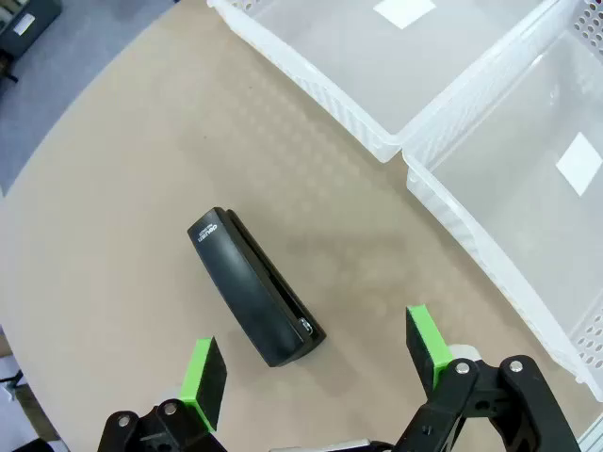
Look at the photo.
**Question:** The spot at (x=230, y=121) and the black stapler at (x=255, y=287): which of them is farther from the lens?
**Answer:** Farther: the spot at (x=230, y=121)

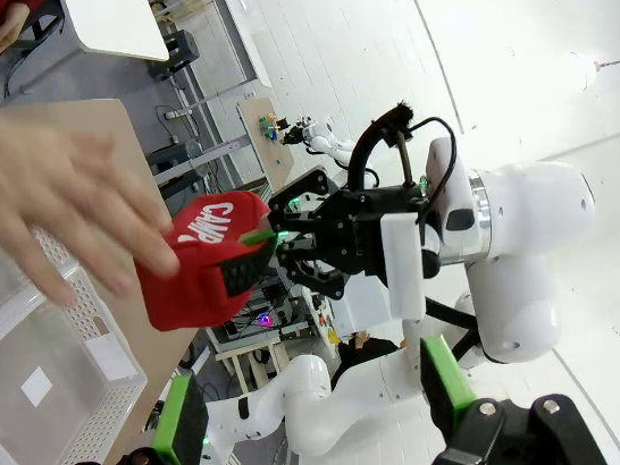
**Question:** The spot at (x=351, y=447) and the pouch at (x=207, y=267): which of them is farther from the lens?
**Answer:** Farther: the spot at (x=351, y=447)

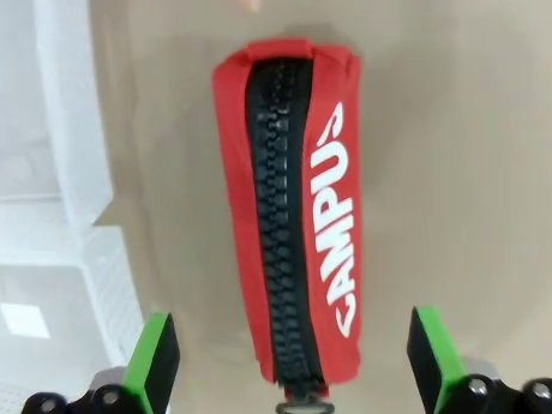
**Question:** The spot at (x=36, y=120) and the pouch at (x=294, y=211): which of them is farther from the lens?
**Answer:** Farther: the spot at (x=36, y=120)

